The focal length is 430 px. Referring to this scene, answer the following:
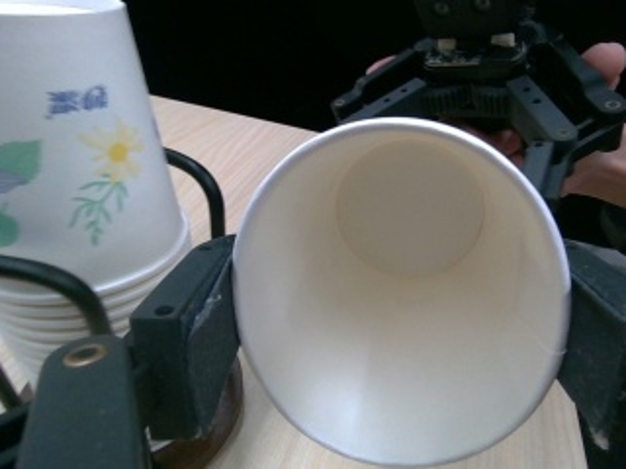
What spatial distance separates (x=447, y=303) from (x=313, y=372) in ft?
0.12

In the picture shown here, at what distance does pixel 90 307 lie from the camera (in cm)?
12.8

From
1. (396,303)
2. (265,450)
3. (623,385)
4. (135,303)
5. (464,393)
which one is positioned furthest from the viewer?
(265,450)

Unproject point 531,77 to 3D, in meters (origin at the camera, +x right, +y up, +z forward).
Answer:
(0.102, 0.073, 0.190)

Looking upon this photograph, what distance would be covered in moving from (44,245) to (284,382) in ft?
0.29

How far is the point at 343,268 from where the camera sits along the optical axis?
0.382 feet

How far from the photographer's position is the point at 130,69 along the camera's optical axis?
0.13 metres

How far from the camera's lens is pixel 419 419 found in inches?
3.43

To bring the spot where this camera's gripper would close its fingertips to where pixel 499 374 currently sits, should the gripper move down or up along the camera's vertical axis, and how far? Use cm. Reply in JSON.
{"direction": "down", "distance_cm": 2.1}

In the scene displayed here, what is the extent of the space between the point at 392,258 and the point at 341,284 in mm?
19

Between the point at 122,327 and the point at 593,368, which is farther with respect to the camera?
the point at 122,327

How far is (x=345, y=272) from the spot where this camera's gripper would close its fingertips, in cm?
1.0

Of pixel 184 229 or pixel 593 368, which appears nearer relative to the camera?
pixel 593 368

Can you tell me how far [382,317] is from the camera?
107 millimetres

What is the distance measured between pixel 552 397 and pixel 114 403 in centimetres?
27.2

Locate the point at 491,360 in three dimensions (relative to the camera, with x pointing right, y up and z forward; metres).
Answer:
(0.038, -0.027, 0.087)

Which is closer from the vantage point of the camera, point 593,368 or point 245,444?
point 593,368

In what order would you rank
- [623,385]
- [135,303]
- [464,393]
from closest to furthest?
[623,385], [464,393], [135,303]

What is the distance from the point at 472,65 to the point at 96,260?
0.572ft

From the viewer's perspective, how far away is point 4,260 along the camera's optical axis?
4.78 inches

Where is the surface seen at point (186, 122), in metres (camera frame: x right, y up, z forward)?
(-0.162, 0.146, 0.562)

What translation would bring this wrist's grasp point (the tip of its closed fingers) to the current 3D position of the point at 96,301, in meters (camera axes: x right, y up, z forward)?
(-0.081, -0.012, 0.017)

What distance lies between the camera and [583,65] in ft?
0.59

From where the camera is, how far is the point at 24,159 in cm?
11.8

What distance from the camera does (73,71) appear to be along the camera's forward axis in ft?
0.38

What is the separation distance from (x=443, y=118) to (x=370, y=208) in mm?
121

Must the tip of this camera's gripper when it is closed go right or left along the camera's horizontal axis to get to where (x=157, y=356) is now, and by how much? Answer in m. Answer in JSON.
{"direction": "left", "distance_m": 0.042}
